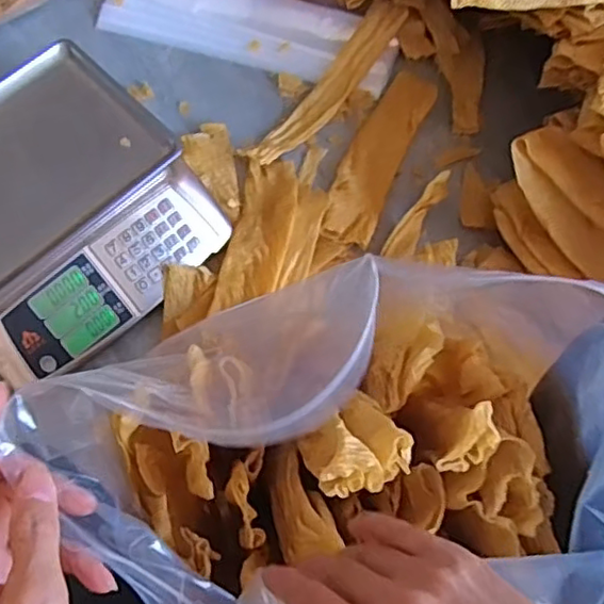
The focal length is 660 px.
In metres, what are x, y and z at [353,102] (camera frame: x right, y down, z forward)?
(0.068, -0.279, 0.944)

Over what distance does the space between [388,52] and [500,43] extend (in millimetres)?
156

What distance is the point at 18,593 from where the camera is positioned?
22.4 centimetres

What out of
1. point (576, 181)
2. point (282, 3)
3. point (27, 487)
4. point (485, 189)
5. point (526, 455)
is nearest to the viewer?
point (27, 487)

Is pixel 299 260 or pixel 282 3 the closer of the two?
pixel 299 260

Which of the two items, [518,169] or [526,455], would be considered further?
[518,169]

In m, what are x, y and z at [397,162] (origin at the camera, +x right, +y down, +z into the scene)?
(0.123, -0.185, 0.899)

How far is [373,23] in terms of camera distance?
953 millimetres

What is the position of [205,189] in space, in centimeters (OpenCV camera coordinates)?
(-12.5, -14.2, 82.3)

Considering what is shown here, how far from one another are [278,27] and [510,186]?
0.404m

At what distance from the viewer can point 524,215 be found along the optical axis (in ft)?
2.641

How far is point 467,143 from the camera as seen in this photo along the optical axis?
3.042 ft

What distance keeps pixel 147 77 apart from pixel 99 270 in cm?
33.4

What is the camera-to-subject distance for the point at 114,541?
275 millimetres

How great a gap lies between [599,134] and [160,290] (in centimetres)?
51.6

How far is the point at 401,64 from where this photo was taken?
37.66 inches

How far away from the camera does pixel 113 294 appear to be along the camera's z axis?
0.760 meters

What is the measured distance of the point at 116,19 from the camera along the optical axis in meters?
0.957

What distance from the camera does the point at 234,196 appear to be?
2.817 ft

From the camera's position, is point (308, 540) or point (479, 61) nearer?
point (308, 540)

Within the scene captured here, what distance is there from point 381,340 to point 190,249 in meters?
0.388

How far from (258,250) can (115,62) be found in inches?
15.17

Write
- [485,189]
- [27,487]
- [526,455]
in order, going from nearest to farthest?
[27,487]
[526,455]
[485,189]
